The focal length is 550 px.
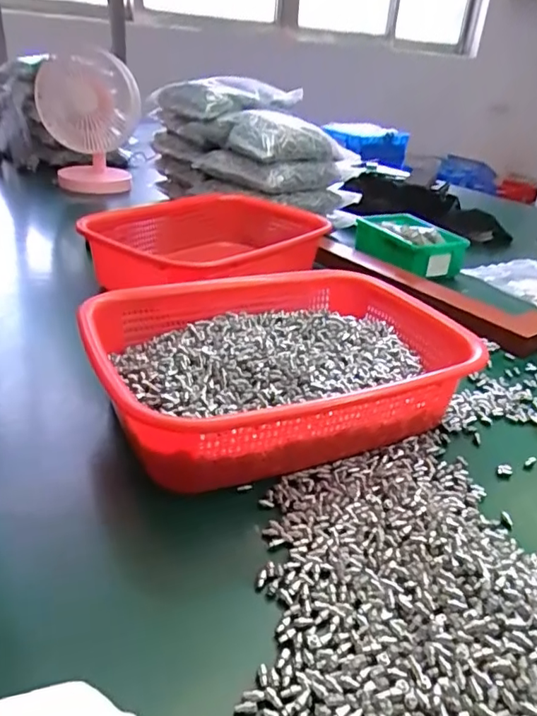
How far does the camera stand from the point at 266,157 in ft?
2.554

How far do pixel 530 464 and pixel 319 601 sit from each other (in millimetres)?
218

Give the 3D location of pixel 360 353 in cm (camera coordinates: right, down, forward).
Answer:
(7.6, -0.4, 46.1)

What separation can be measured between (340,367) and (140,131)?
2.992 feet

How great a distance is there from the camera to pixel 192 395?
381 millimetres

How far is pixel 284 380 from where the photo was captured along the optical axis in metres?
0.422

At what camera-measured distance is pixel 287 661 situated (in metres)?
0.263

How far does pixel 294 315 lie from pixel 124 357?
0.169m

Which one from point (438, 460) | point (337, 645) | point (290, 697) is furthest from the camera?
point (438, 460)

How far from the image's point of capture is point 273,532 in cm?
33.2

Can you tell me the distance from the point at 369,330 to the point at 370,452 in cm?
12.6

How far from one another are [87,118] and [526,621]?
102.1 cm

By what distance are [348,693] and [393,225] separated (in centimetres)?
69.3

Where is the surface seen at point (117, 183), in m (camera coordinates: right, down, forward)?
(-0.291, -0.336, 1.067)

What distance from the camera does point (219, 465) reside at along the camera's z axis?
345mm

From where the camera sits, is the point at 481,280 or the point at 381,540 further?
the point at 481,280

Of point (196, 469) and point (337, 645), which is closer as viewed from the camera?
point (337, 645)

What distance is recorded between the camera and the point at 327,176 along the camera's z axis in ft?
2.896

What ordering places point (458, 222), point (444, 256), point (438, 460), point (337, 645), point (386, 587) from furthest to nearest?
1. point (458, 222)
2. point (444, 256)
3. point (438, 460)
4. point (386, 587)
5. point (337, 645)

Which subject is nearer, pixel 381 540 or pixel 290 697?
pixel 290 697

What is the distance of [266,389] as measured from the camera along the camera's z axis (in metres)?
0.415

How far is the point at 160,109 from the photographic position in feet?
3.167

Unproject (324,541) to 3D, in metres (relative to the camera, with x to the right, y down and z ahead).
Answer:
(0.034, 0.110, 0.332)
